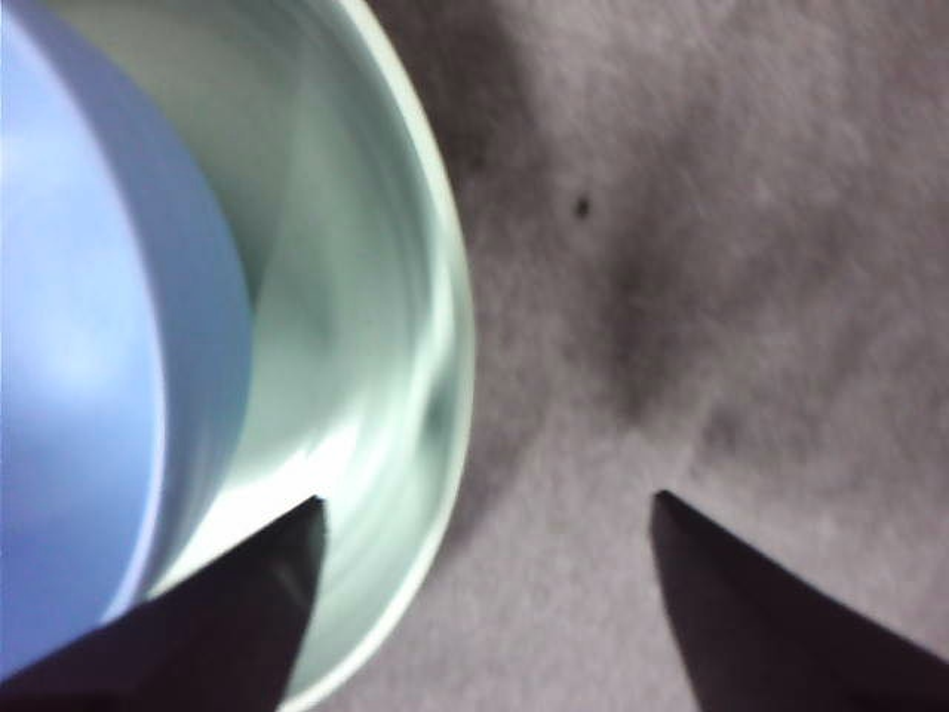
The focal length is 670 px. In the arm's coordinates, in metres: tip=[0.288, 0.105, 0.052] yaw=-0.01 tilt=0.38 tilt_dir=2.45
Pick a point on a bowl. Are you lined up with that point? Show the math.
Bowl: pixel (76, 373)
Going straight down, the gripper lands at: (527, 470)
Offset right in the picture ≈ -0.113 m
Offset up in the picture ≈ 0.018 m
Picture right, in the arm's axes = (cos(yaw), sin(yaw)) = (cos(-0.01), sin(-0.01)) = (1.000, -0.010)
Picture up, in the arm's axes = (-sin(yaw), cos(yaw)) = (0.010, 1.000)
Move = offset right * picture right + offset up * picture up = -0.113 * (1.000, -0.010) + 0.018 * (0.010, 1.000) = (-0.113, 0.019) m
Goal = tip + move = (0.288, 0.105) + (-0.113, 0.019) = (0.175, 0.124) m
Distance to move = sqrt((-0.113)^2 + 0.019^2) = 0.115 m
Lined up (within 0.02 m)? 0.115 >= 0.02, so no
